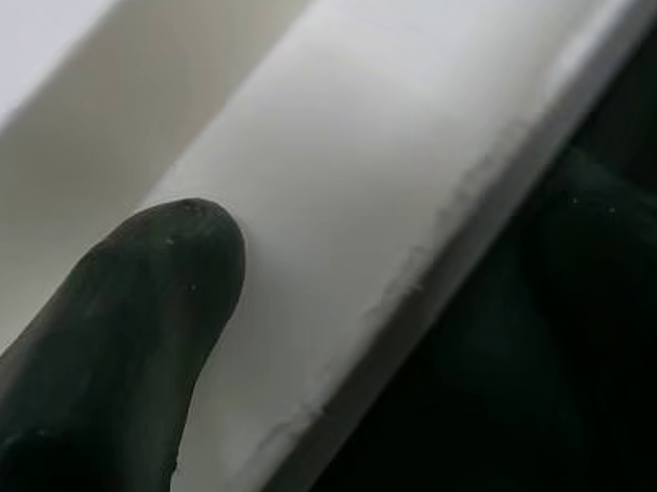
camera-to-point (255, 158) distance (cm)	11
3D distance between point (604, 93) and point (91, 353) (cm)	9
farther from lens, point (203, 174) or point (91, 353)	point (203, 174)
